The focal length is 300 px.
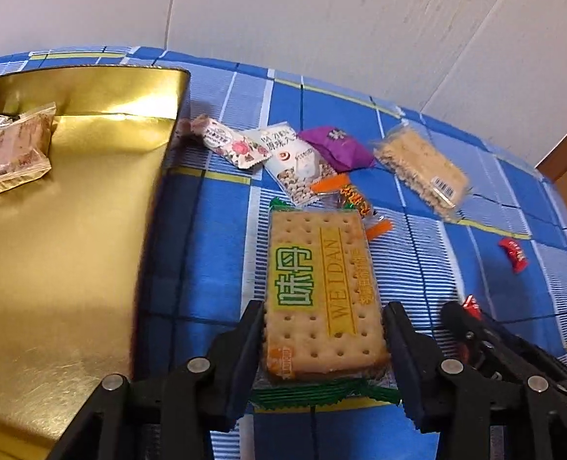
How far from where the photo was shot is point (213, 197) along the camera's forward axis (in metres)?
0.211

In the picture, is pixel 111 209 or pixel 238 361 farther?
pixel 111 209

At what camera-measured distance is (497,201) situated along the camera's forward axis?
0.316 metres

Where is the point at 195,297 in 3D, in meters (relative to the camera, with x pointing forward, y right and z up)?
(0.169, -0.053, -0.039)

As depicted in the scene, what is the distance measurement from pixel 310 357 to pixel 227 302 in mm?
84

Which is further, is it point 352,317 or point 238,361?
point 352,317

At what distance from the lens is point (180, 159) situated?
221 mm

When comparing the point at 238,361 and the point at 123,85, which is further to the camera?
the point at 123,85

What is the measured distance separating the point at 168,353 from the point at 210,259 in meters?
0.064

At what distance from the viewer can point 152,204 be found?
137mm

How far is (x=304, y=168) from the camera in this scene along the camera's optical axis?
0.230m

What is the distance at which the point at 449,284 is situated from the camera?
0.221 meters

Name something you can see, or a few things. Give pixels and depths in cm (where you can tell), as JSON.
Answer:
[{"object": "pink flowered packet", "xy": [228, 144], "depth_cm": 22.0}, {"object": "cracker packet", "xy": [317, 273], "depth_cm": 12.3}, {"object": "open gold box", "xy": [57, 278]}, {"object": "white nut packet", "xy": [294, 165], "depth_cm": 23.1}, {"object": "small beige snack", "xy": [16, 153]}, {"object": "blue checked cloth", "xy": [449, 258], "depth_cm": 23.8}]

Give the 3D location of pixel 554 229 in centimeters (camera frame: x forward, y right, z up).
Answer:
(34.0, 43.5, 0.0)

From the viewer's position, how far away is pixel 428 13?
0.279 m

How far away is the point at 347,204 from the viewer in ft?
0.704

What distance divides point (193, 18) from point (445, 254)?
1.299 ft

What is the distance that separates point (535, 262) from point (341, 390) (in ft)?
1.096
